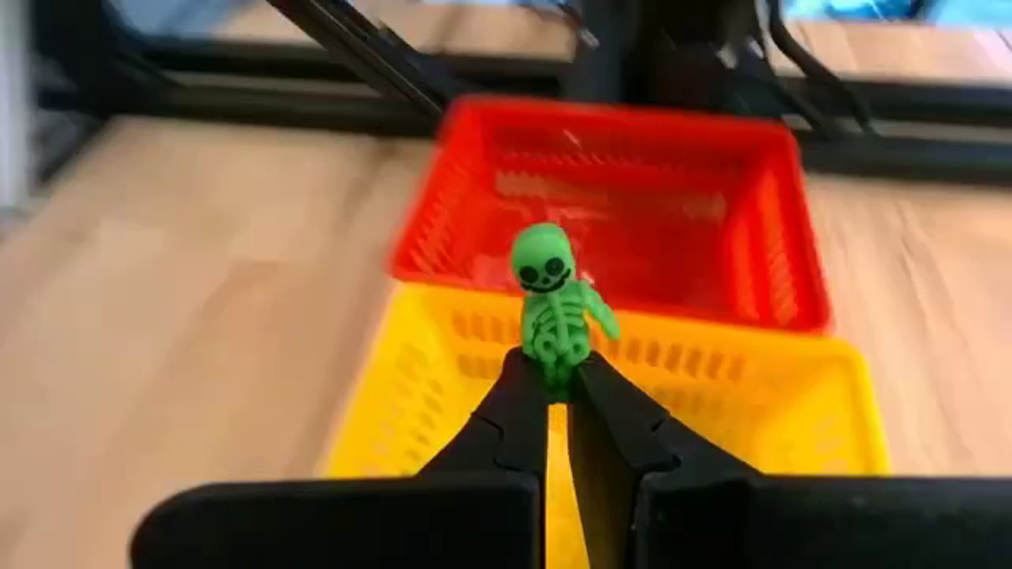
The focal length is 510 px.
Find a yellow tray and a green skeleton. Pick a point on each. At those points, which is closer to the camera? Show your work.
Yellow tray: pixel (767, 389), depth: about 17.7 cm
Green skeleton: pixel (560, 297), depth: about 10.3 cm
Comparison: 10.3 < 17.7
Closer: green skeleton
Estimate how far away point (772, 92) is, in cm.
28.3
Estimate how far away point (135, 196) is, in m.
0.298
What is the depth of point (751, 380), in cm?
17.6
